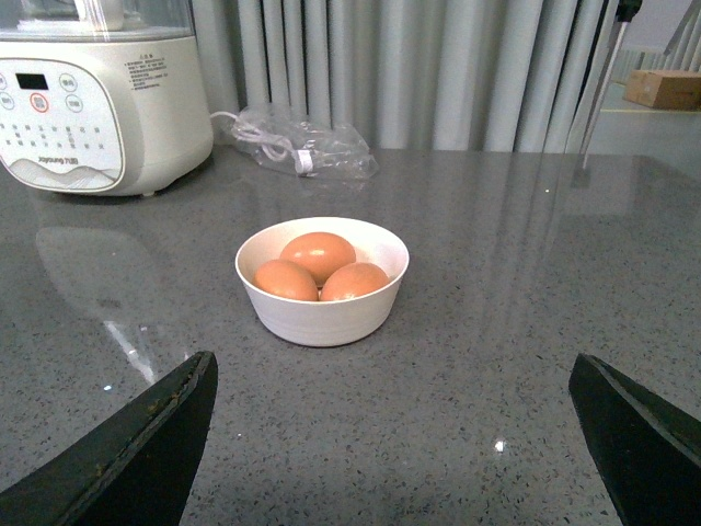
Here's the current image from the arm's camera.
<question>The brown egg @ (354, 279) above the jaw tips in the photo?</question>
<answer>Yes.</answer>
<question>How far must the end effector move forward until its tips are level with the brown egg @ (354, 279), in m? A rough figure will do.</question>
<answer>0.16m.</answer>
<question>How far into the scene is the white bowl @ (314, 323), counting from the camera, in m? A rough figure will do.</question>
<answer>0.27m.</answer>
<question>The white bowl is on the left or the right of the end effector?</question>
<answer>Left.</answer>
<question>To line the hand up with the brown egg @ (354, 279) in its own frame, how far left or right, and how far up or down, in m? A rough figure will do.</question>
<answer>0.01m to the left, 0.08m down.</answer>
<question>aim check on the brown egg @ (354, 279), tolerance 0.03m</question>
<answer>No.</answer>
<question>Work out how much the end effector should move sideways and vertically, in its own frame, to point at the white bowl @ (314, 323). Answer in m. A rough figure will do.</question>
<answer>0.03m to the left, 0.09m down.</answer>
